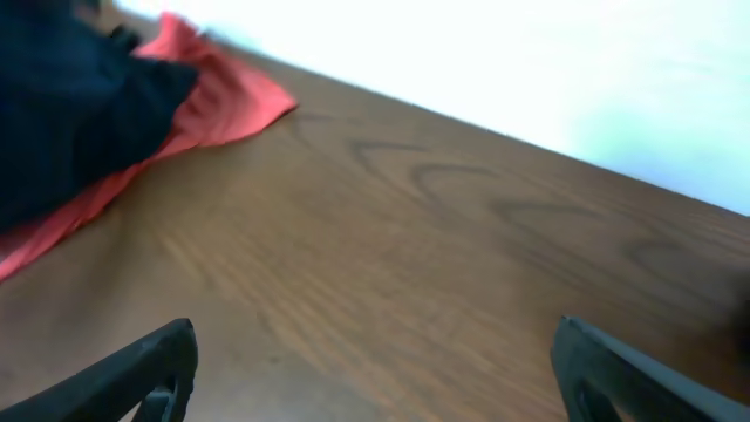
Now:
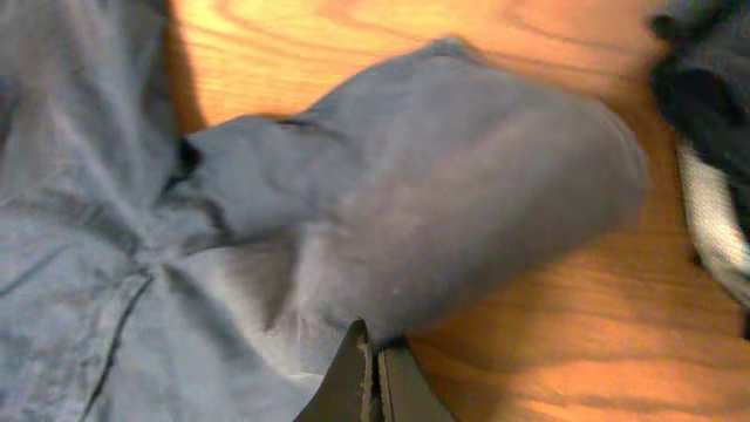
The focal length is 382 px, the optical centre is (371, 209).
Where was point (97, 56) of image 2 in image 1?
[317, 182]
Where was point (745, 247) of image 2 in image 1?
out of view
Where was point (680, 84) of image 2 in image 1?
out of view
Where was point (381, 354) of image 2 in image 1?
on the gripper
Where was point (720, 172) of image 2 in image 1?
out of view
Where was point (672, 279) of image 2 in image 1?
out of view
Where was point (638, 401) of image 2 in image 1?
out of view
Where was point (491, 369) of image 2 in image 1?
out of view
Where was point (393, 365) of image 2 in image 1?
on the gripper
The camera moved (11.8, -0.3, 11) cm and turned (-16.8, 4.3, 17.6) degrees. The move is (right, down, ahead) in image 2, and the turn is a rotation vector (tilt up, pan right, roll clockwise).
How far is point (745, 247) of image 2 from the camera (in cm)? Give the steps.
In image 1: out of view, so can't triangulate
Depth by eye ≈ 19.3 cm
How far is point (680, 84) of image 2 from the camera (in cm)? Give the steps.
In image 1: out of view, so can't triangulate
Depth by eye ≈ 19.1 cm
